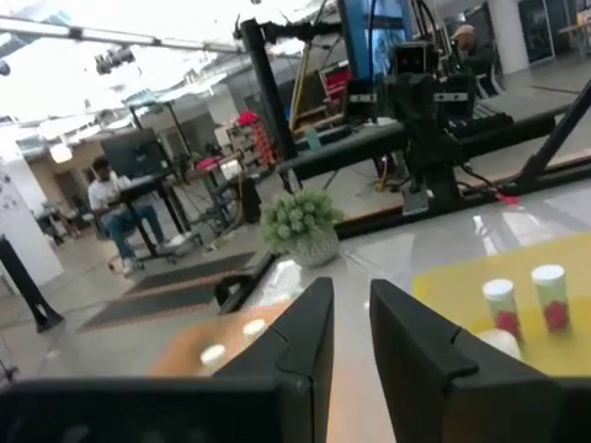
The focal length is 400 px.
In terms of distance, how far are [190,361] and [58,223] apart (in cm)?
511.6

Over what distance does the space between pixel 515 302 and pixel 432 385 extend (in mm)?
361

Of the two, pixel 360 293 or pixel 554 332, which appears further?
pixel 360 293

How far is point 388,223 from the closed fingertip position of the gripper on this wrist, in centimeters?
58.5

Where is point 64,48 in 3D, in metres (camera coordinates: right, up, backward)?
(-2.564, 1.925, -4.554)

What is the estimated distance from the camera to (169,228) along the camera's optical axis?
4207 mm

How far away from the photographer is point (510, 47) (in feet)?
13.37

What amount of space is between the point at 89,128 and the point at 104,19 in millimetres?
1235

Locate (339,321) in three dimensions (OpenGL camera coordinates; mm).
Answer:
(53, -121, -479)

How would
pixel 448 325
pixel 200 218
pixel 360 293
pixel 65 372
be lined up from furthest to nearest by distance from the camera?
pixel 200 218 → pixel 65 372 → pixel 360 293 → pixel 448 325

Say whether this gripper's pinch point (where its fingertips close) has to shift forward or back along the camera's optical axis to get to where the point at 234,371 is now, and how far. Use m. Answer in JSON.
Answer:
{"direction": "back", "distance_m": 0.048}

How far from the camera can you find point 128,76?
4702 millimetres

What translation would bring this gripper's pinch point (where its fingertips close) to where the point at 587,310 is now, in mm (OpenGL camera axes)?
(246, -60, -230)

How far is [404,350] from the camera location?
75 mm

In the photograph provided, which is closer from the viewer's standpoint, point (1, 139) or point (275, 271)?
point (275, 271)

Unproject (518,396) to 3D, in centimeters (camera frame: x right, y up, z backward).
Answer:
(2.4, -1.8, -4.0)

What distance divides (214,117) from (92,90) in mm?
1417

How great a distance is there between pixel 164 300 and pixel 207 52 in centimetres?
313.0

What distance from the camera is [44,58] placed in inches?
178.91

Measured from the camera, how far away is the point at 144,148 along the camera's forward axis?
4053mm

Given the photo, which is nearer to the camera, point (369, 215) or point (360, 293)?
point (360, 293)

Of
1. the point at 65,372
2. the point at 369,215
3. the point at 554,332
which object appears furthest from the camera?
the point at 65,372

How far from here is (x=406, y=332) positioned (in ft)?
0.24

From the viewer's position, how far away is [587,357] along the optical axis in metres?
0.30

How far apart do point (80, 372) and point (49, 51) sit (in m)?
3.77

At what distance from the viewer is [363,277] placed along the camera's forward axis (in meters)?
0.55

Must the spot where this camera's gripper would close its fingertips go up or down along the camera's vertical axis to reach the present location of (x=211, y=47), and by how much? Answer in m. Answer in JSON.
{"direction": "up", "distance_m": 2.052}
